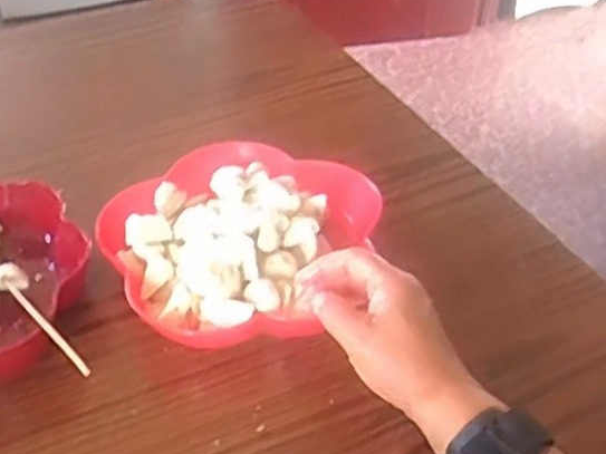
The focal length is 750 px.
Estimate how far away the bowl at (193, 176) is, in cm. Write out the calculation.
Edge pixels: (94, 225), (377, 225)
Physical size ≈ 21.1 cm
Apparent size = 377 − 94 = 283 px
Distance = focal length × physical size / apparent size = 750 × 21.1 / 283 = 55.9 cm
